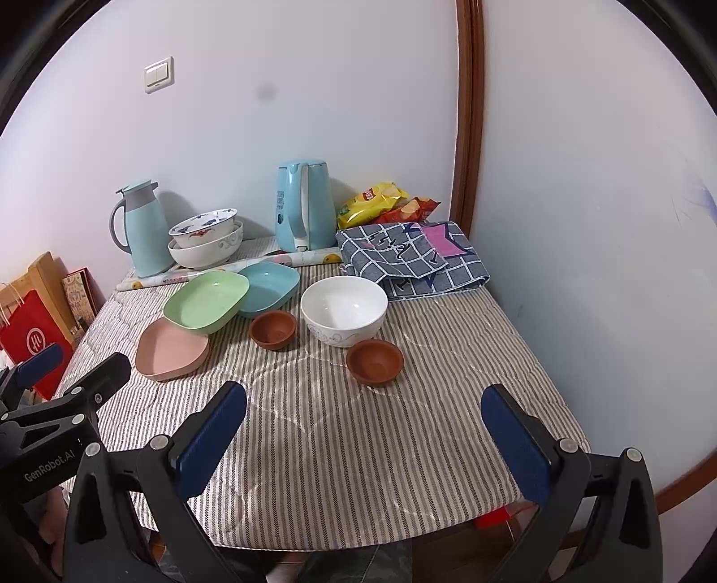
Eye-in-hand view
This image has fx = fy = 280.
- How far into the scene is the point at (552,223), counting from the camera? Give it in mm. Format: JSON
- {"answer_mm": 424}
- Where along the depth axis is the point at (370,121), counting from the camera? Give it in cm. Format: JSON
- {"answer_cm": 58}
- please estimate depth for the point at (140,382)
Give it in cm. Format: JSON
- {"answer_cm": 32}
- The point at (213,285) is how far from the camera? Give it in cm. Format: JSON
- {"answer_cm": 45}
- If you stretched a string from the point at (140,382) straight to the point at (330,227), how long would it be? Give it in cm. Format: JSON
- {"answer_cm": 50}
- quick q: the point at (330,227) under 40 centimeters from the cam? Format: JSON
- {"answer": false}
